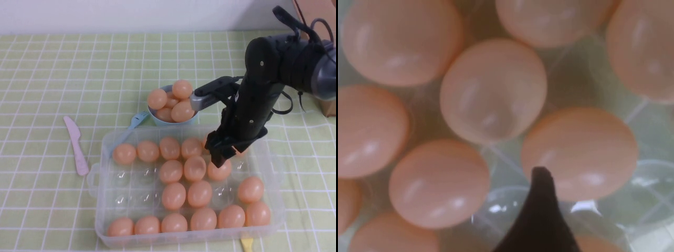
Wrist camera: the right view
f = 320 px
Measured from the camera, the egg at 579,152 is 14 centimeters away.
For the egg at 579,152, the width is 5 centimeters.
